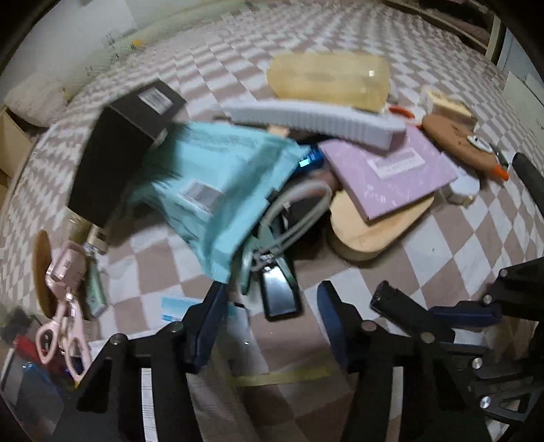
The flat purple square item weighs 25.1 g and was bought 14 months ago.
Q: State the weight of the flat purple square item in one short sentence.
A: The flat purple square item weighs 25.1 g.
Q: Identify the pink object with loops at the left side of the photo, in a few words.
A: A pair of scissors
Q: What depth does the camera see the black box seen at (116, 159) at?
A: It's about 10 centimetres away.
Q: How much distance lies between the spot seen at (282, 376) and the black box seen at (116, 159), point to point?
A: Around 17 centimetres.
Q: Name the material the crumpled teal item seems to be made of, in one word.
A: Plastic
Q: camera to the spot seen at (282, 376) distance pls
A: 10 centimetres.
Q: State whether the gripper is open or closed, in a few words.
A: It is open.
